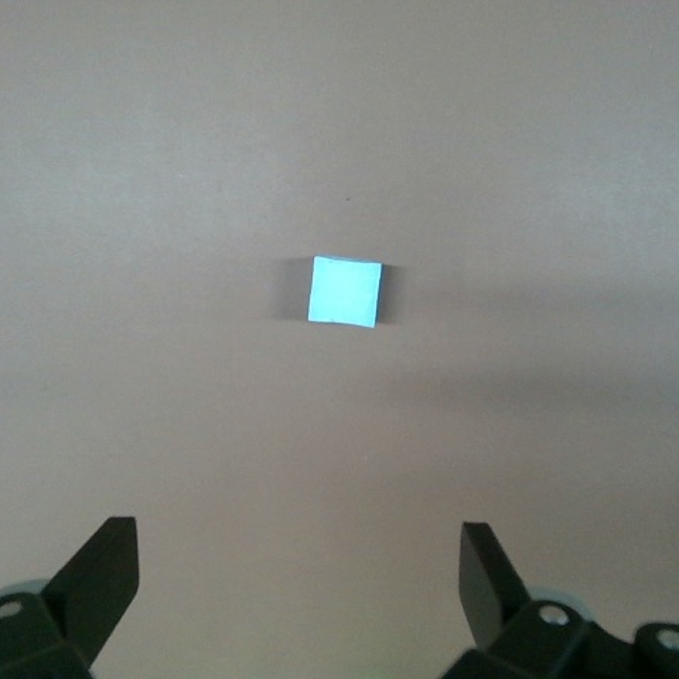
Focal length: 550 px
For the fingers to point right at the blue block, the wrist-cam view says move up.
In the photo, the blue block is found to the right of the gripper.
